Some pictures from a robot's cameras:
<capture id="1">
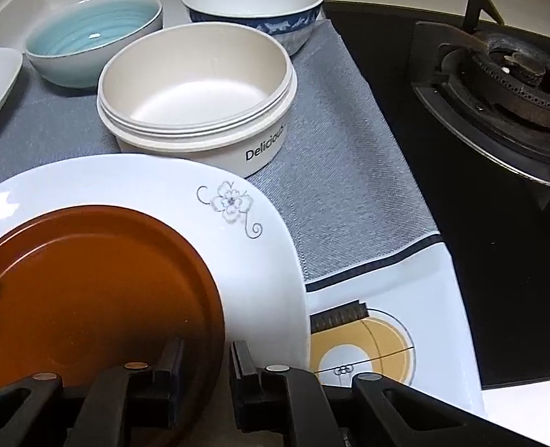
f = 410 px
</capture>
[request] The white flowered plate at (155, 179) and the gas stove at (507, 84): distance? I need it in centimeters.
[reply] 27.0 centimetres
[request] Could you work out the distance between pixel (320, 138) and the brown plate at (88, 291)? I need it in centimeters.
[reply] 17.7 centimetres
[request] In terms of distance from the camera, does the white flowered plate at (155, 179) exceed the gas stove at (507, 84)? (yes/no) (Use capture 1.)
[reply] No
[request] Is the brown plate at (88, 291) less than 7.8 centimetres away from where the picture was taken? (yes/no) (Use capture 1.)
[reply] No
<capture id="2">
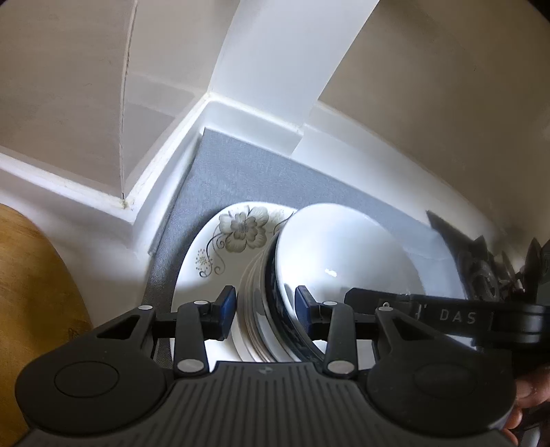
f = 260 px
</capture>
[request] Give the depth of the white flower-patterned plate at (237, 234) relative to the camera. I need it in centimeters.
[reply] 23.5 centimetres
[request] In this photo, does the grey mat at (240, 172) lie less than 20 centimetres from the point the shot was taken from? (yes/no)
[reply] No
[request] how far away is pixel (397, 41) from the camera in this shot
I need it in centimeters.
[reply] 32.8 centimetres
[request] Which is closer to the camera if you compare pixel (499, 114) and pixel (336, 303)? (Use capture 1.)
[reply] Pixel (336, 303)
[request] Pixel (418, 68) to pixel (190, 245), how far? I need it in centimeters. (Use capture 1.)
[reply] 24.4 centimetres
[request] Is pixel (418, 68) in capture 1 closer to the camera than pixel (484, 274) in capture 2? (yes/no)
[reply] Yes
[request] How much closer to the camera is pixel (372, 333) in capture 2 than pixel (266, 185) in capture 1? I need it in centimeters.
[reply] 16.1 centimetres
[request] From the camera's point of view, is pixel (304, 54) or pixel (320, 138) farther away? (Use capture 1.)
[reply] Pixel (304, 54)
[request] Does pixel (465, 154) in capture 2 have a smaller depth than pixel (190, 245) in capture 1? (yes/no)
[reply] No
